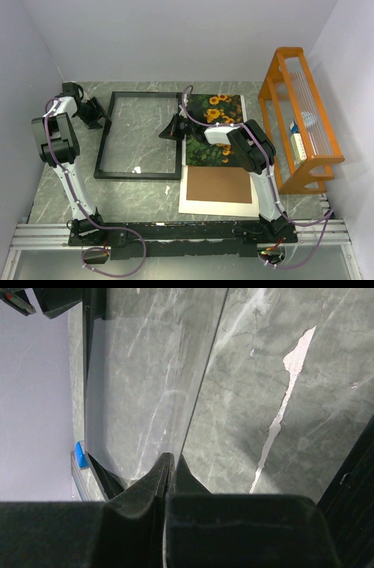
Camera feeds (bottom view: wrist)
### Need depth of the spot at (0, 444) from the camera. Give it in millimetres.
It's about 564 mm away.

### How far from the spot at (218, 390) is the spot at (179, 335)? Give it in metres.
It comes to 0.059 m.

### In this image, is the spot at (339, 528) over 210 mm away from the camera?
no

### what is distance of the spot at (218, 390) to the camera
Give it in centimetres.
16.2 cm.

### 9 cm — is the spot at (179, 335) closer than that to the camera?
no

